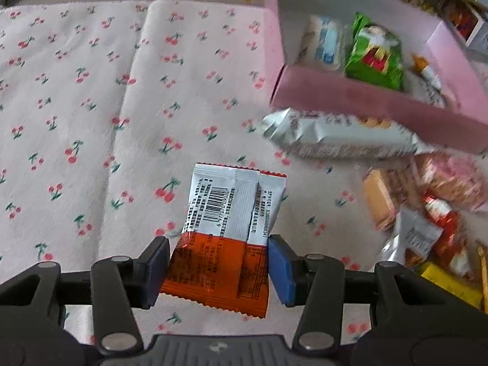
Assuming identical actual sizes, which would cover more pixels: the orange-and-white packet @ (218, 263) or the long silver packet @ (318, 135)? the orange-and-white packet
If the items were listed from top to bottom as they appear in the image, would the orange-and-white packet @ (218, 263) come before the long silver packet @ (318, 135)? no
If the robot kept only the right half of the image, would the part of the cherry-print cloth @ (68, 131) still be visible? no
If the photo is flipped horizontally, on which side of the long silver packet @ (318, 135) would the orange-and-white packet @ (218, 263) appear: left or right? right
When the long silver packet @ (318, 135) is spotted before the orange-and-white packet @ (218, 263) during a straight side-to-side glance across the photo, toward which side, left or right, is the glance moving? left
